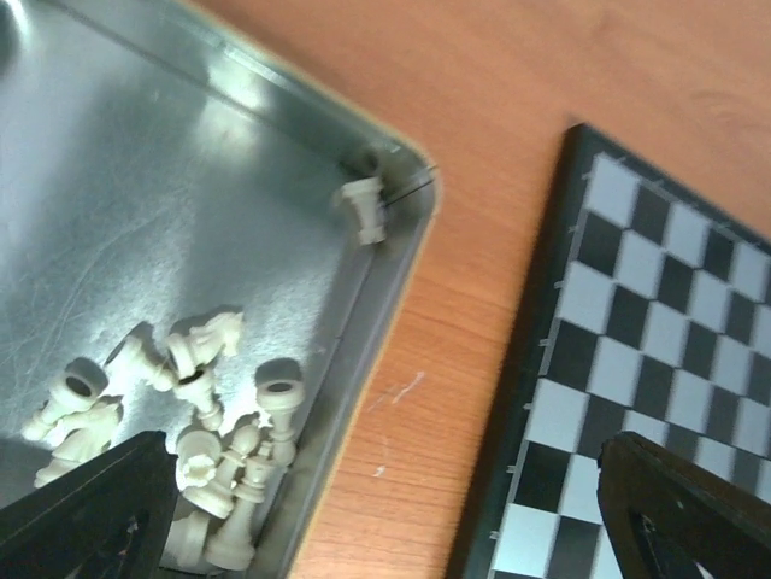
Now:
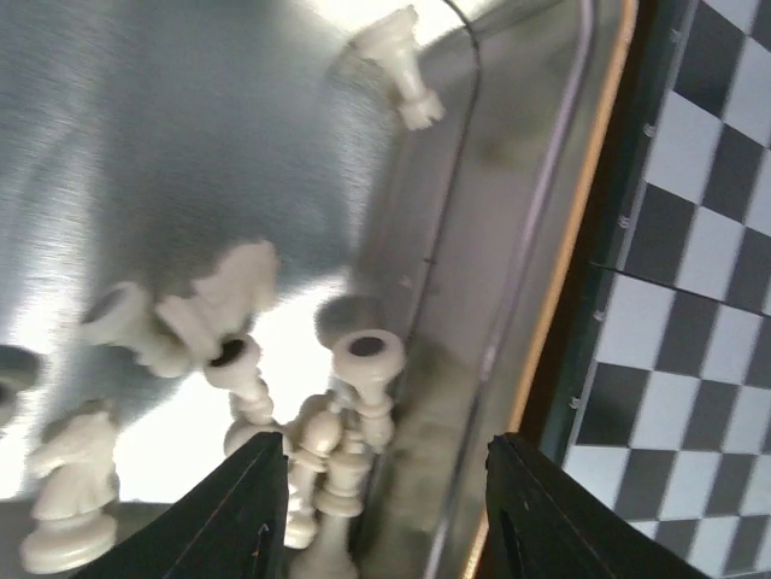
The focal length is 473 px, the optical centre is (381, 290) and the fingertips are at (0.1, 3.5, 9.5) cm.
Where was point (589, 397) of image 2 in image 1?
[523, 467]
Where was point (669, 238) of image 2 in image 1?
[580, 356]
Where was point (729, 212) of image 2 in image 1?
[628, 342]
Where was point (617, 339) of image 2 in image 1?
[543, 425]
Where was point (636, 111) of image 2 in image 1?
[548, 272]
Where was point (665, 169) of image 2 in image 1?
[573, 310]
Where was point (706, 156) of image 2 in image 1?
[604, 303]
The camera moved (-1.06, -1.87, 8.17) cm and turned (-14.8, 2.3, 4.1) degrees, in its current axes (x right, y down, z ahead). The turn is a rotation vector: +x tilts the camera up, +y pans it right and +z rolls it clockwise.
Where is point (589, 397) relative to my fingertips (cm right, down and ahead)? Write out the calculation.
Same point in image 1: (523, 467)
Lens distortion: small
With the camera's turn undone = (523, 467) rotated by (14.8, -2.3, -4.1) degrees = (502, 327)
Disparity in x = 502 − 589 = -87 px
Pixels from centre = 502 − 381 = 121 px
Depth = (focal length × move right − pixels from centre × move ahead) / disparity = (473 × (-1.06) − 121 × 8.17) / (-87) = (-501.38 − 988.57) / (-87) = -1489.95 / (-87) = 17.1 cm
Right of the camera = (x − centre x) × depth / focal length = (589 − 381) × 17.1 / 473 = 7.5 cm
Down from the camera = (y − centre y) × depth / focal length = (397 − 290) × 17.1 / 473 = 3.9 cm
Offset = (right, down, depth) − fingertips = (7.5, 3.9, 17.1) − (0.1, 3.5, 9.5) = (7.4, 0.4, 7.6) cm
Between the fingers? no
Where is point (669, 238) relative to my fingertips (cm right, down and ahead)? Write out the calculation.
Same point in image 1: (580, 356)
Lens distortion: small
With the camera's turn undone = (580, 356) rotated by (14.8, -2.3, -4.1) degrees = (558, 220)
Disparity in x = 558 − 669 = -111 px
Pixels from centre = 558 − 381 = 177 px
Depth = (focal length × move right − pixels from centre × move ahead) / disparity = (473 × (-1.06) − 177 × 8.17) / (-111) = (-501.38 − 1446.09) / (-111) = -1947.47 / (-111) = 17.5 cm
Right of the camera = (x − centre x) × depth / focal length = (669 − 381) × 17.5 / 473 = 10.7 cm
Down from the camera = (y − centre y) × depth / focal length = (238 − 290) × 17.5 / 473 = -1.9 cm
Offset = (right, down, depth) − fingertips = (10.7, -1.9, 17.5) − (0.1, 3.5, 9.5) = (10.6, -5.4, 8.0) cm
Between the fingers? no
